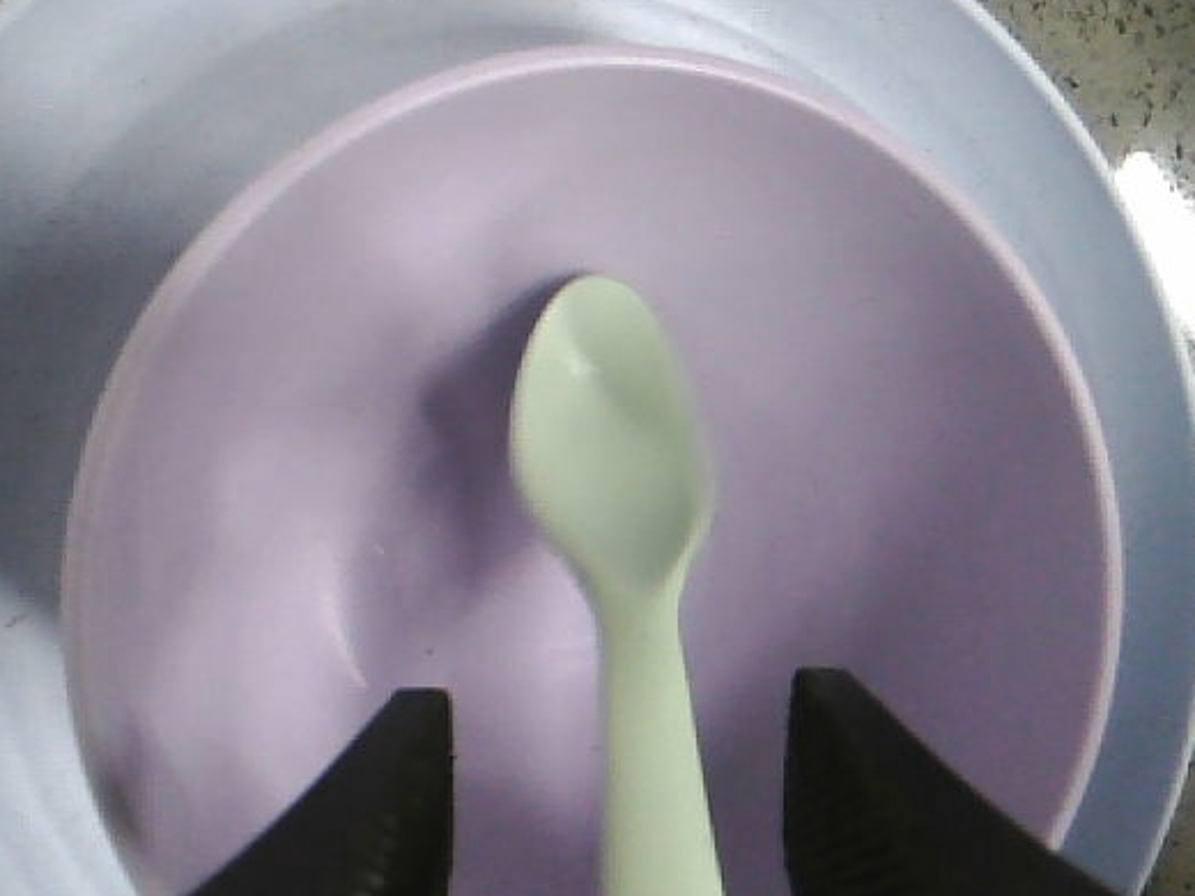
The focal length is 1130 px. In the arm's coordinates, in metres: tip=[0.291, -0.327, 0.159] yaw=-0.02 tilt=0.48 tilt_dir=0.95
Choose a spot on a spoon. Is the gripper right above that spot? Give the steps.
Spoon: pixel (617, 474)
Going straight down, the gripper lands at: (505, 667)
Gap right in the image ≈ 0.011 m
Gap up in the image ≈ 0.030 m
Image right, in the arm's axes = (cos(yaw), sin(yaw)) = (cos(-0.02), sin(-0.02)) = (1.000, -0.020)
Image up, in the arm's axes = (-sin(yaw), cos(yaw)) = (0.020, 1.000)
Move = gap right × image right + gap up × image up = 0.011 × (1.000, -0.020) + 0.030 × (0.020, 1.000) = (0.012, 0.030) m
Target = tip + move = (0.291, -0.327) + (0.012, 0.030) = (0.303, -0.297) m
Distance to move = √(0.012² + 0.030²) = 0.032 m
Lined up (within 0.02 m)? 0.032 ≥ 0.02, so no
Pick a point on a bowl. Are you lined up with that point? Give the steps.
Bowl: pixel (897, 426)
Going straight down, the gripper lands at: (505, 667)
Gap right in the image ≈ 0.053 m
Gap up in the image ≈ 0.037 m
Image right, in the arm's axes = (cos(yaw), sin(yaw)) = (cos(-0.02), sin(-0.02)) = (1.000, -0.020)
Image up, in the arm's axes = (-sin(yaw), cos(yaw)) = (0.020, 1.000)
Move = gap right × image right + gap up × image up = 0.053 × (1.000, -0.020) + 0.037 × (0.020, 1.000) = (0.054, 0.036) m
Target = tip + move = (0.291, -0.327) + (0.054, 0.036) = (0.345, -0.291) m
Distance to move = √(0.054² + 0.036²) = 0.065 m
Lined up (within 0.02 m)? 0.065 ≥ 0.02, so no
